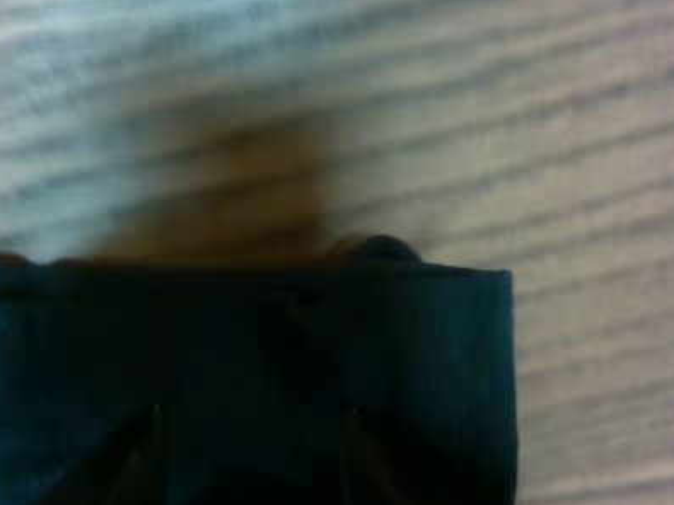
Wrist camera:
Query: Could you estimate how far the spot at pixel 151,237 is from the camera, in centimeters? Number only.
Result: 10.9
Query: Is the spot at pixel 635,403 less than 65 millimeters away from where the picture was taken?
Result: No.
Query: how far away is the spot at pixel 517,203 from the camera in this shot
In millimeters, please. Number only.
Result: 126
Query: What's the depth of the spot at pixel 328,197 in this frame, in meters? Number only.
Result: 0.116
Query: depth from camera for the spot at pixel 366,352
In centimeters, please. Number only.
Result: 11.4
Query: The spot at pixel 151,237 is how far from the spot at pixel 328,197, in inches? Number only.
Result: 1.5
